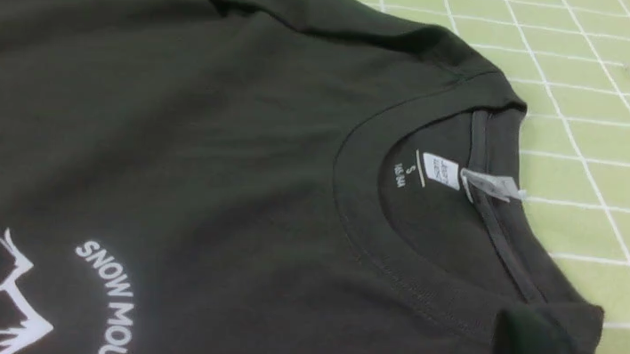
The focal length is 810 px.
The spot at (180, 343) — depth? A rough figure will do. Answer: Depth: 29 centimeters.
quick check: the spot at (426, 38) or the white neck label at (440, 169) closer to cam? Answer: The nearer one is the white neck label at (440, 169).
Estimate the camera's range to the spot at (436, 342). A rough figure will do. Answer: Maybe 30 centimeters.
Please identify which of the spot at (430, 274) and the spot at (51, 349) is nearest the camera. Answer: Pretty sure it's the spot at (51, 349).
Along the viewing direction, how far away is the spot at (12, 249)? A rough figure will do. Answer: Estimated at 31 centimeters.
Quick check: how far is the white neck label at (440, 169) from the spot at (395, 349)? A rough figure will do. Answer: Approximately 9 centimeters.
